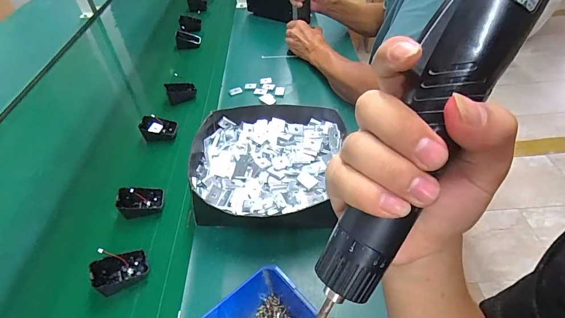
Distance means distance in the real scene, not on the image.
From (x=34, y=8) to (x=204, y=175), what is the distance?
126.3cm

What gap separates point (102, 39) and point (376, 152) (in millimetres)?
1311

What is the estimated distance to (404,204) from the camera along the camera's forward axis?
0.15m

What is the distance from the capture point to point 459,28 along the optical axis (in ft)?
0.51

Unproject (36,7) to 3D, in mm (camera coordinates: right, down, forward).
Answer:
(-943, -581, 1260)

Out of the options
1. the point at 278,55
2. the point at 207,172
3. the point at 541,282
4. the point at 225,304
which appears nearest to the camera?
the point at 541,282

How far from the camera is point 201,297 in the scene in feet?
1.42

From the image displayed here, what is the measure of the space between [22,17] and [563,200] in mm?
2288

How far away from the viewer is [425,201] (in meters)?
0.15

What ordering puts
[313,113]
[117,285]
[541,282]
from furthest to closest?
[313,113] > [117,285] > [541,282]

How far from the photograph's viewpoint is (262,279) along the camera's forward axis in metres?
0.41

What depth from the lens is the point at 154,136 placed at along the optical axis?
0.65 m

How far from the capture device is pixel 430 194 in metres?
0.15

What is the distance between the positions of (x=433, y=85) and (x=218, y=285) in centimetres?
39.4

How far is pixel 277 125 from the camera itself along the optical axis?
23.04 inches

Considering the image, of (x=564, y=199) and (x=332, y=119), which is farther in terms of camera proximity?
(x=564, y=199)

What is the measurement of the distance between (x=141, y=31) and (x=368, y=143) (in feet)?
4.74

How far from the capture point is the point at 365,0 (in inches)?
82.56

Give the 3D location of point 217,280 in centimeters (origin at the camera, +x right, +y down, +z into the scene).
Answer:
(-9.0, 16.9, 45.6)

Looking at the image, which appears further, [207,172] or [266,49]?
[266,49]

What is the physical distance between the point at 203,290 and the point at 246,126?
280 mm

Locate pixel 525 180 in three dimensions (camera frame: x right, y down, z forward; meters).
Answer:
(1.088, 0.098, 1.471)

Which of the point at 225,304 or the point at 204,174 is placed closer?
the point at 225,304
